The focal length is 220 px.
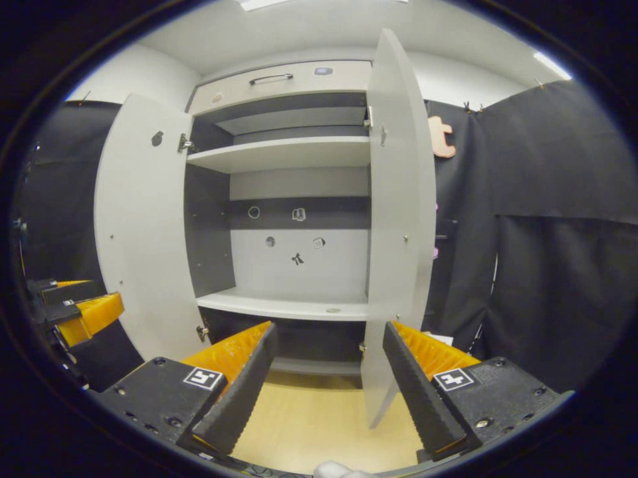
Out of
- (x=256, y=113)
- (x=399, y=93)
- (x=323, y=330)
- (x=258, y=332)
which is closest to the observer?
(x=258, y=332)

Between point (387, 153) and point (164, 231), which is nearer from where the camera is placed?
point (387, 153)

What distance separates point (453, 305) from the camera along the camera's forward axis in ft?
3.14

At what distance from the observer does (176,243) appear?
464mm

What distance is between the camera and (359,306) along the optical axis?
61.2 centimetres

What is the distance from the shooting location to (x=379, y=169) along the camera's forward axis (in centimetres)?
34.7

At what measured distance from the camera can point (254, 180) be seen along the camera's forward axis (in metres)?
0.75

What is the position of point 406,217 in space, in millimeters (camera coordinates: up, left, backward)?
(26, -91, -208)

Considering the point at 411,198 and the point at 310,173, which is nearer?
the point at 411,198

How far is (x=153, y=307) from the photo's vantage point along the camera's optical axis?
0.37 meters

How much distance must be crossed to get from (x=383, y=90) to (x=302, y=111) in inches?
14.18

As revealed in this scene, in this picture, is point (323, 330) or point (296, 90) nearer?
point (296, 90)

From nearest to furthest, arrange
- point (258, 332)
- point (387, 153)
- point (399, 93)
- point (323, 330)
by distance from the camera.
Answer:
point (258, 332) → point (399, 93) → point (387, 153) → point (323, 330)

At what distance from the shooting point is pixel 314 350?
2.131 ft

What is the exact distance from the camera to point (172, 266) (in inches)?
17.68

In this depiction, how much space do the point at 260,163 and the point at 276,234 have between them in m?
0.32

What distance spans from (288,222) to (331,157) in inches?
13.20

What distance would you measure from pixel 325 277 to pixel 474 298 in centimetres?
88.7

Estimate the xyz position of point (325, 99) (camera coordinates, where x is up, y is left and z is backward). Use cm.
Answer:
(40.7, -1.1, -44.0)

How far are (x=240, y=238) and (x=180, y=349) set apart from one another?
521 mm

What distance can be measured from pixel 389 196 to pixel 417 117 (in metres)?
0.15

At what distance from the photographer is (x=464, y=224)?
89.9cm

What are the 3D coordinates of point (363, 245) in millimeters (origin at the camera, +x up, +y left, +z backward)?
(-26, -162, -759)
